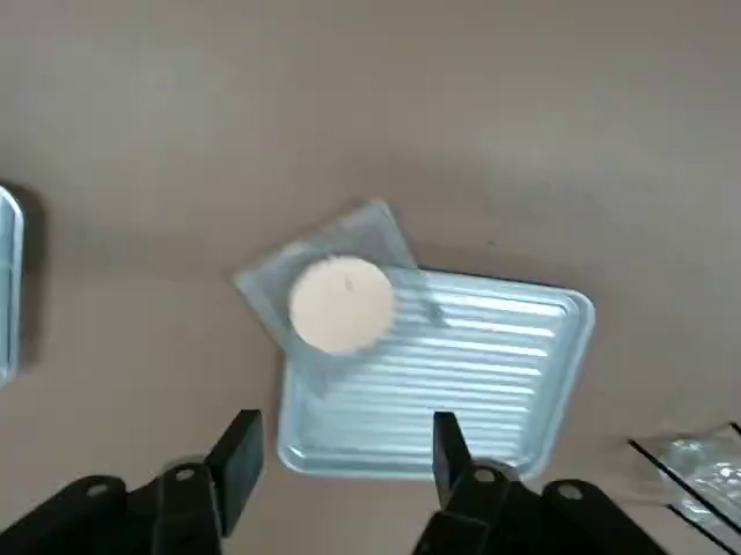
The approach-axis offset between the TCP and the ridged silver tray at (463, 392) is twenty-five centimetres.
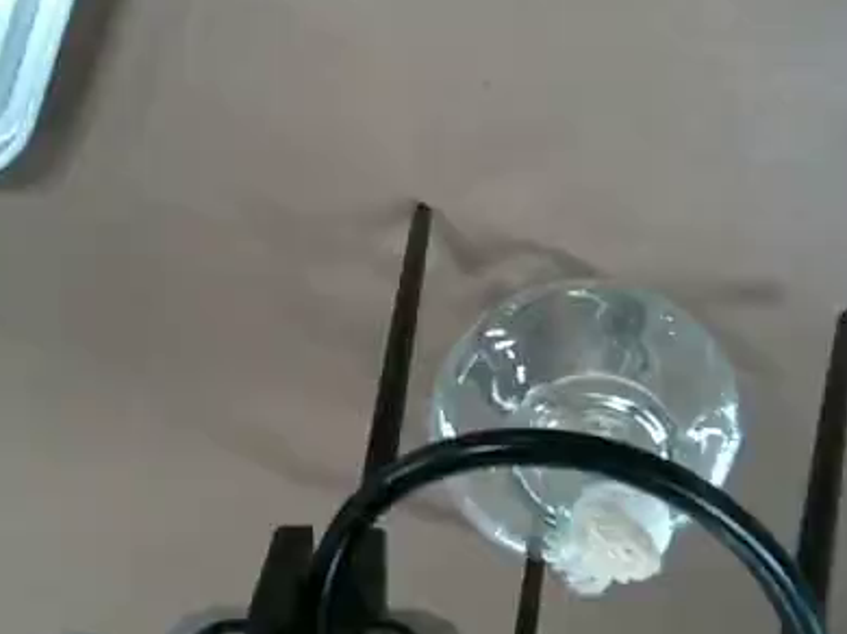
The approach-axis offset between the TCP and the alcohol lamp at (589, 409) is six centimetres.
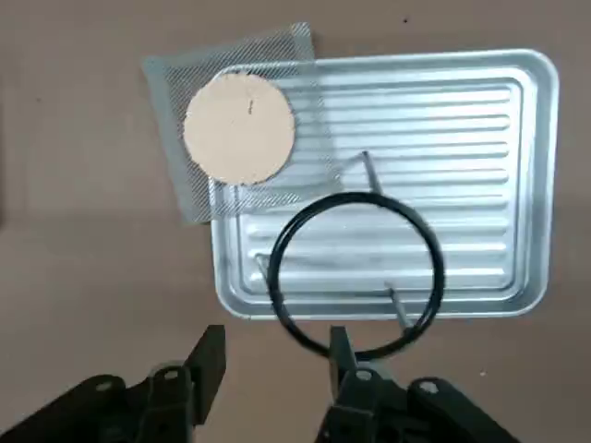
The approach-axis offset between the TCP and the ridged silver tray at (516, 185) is thirteen centimetres.
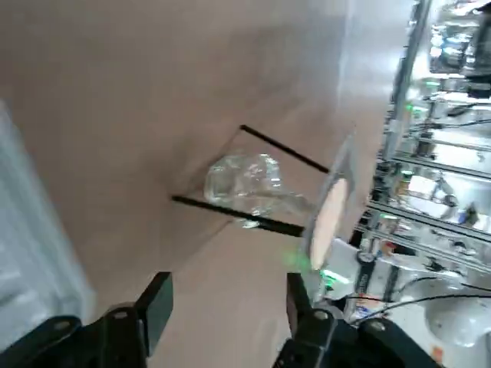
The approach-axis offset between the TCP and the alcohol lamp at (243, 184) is fourteen centimetres.
